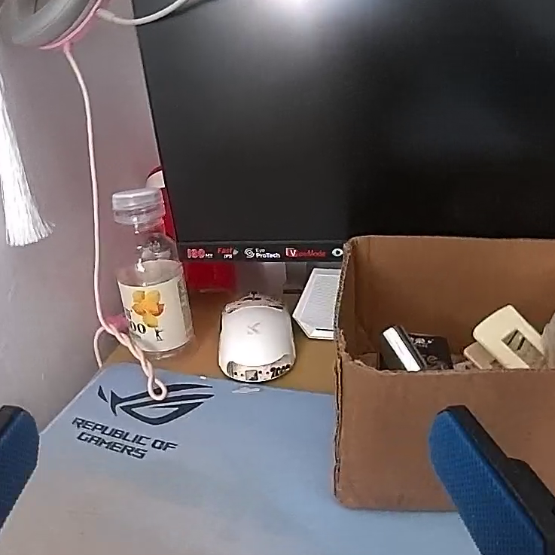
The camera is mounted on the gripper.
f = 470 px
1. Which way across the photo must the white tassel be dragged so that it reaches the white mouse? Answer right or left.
right
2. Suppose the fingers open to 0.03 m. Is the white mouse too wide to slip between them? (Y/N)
Y
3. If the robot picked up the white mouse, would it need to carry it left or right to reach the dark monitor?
right
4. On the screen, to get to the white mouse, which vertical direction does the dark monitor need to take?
down
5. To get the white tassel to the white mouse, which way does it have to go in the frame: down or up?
down
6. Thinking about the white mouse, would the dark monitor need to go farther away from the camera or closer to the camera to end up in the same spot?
farther
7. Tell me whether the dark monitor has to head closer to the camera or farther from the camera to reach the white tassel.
farther
